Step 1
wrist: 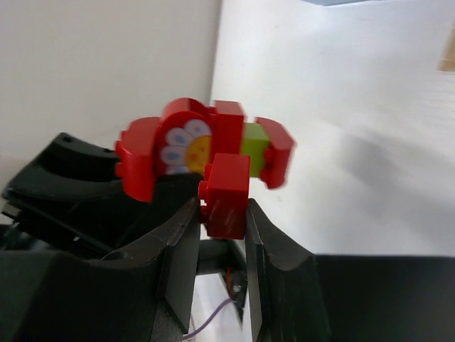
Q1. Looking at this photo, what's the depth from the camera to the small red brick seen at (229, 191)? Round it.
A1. approx. 5 inches

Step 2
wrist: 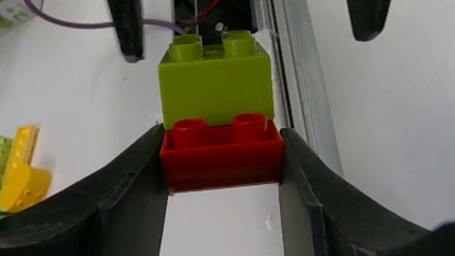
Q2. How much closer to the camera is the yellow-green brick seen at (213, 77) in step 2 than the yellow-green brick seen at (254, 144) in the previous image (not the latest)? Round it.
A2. 2 inches

